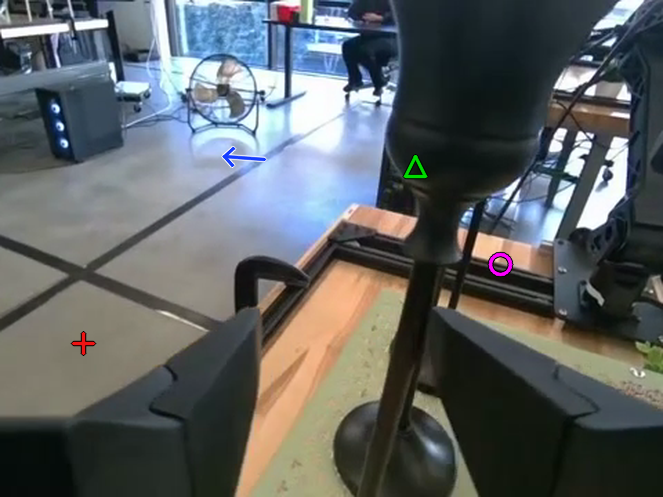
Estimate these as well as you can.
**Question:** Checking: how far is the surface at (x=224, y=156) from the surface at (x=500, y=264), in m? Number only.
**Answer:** 3.105

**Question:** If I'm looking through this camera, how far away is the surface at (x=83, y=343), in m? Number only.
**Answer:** 1.673

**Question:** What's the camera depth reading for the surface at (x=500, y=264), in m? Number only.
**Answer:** 0.666

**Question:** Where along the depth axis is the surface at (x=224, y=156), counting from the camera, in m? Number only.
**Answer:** 3.478

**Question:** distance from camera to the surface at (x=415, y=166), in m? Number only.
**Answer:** 0.087

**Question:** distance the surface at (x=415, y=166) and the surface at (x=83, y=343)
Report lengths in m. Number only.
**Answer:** 1.904

